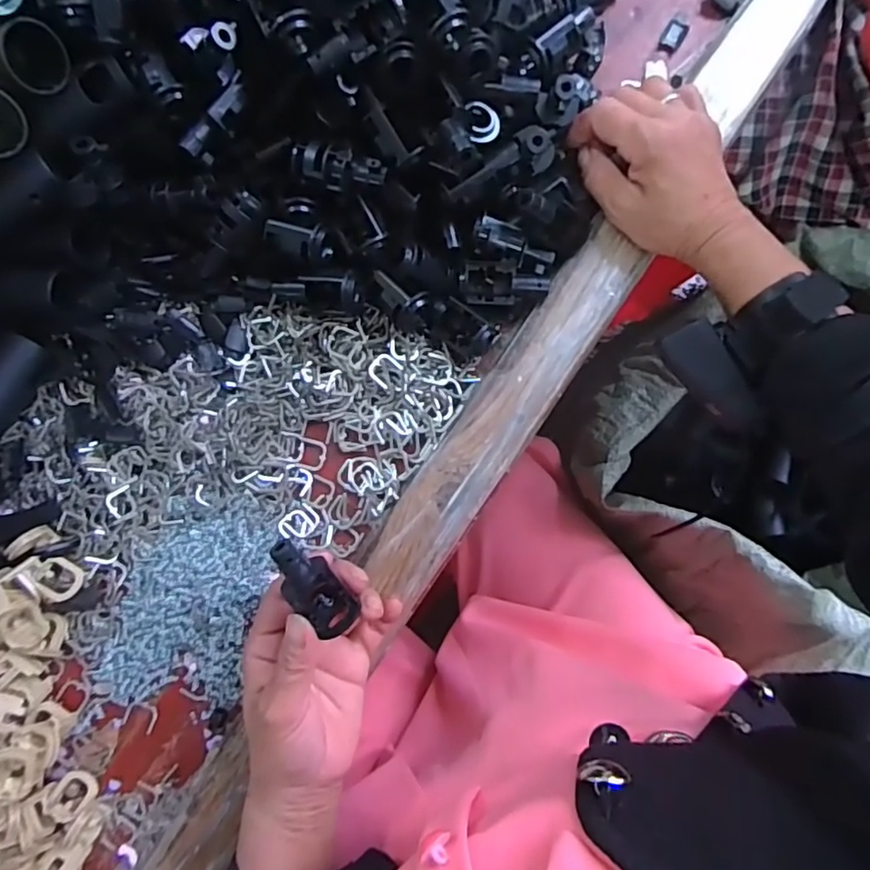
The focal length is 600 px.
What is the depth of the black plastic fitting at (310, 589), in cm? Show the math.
Endpoints: (274, 545), (347, 632)
Real size: about 5.5 cm
Size in pixels = sqrt((347 - 274)^2 + (632 - 545)^2) = 114 px
Depth = focal length * real size / size in pixels = 600 * 5.5 / 114 = 28.9 cm
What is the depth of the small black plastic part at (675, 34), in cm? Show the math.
Endpoints: (681, 20), (663, 51)
Real size: about 2.4 cm
Size in pixels = sqrt((681 - 663)^2 + (51 - 20)^2) = 36 px
Depth = focal length * real size / size in pixels = 600 * 2.4 / 36 = 40.0 cm
